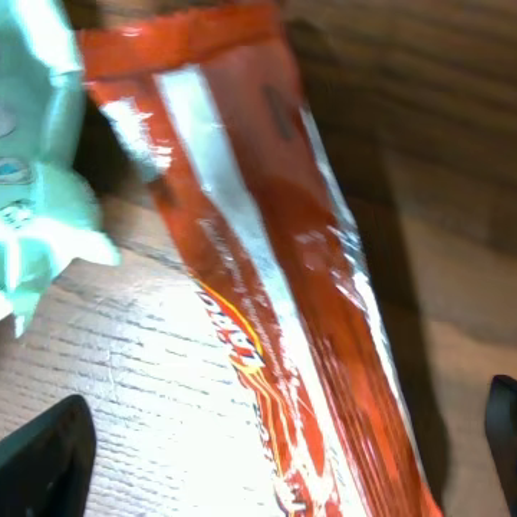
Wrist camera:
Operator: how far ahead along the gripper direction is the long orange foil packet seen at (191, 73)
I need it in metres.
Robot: 0.044
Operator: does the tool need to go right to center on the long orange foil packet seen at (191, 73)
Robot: No.
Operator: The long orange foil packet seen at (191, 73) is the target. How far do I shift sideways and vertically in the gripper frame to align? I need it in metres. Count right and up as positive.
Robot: [-0.020, 0.065]
